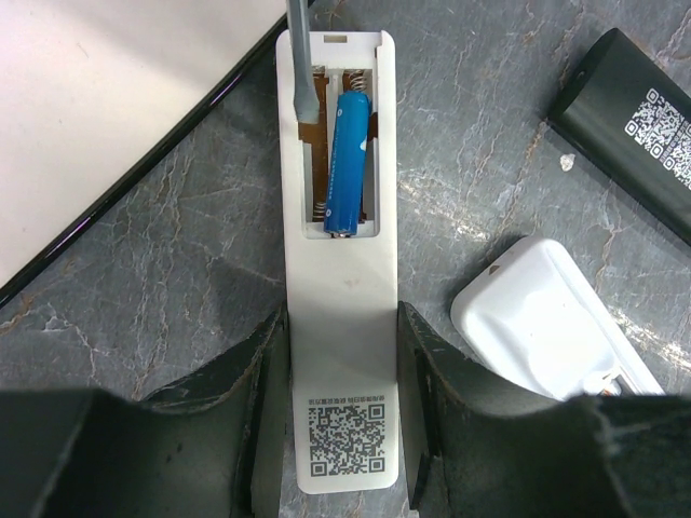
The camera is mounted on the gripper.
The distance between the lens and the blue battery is 12.7 cm.
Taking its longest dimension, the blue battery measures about 4.3 cm.
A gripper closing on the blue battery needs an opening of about 1.0 cm.
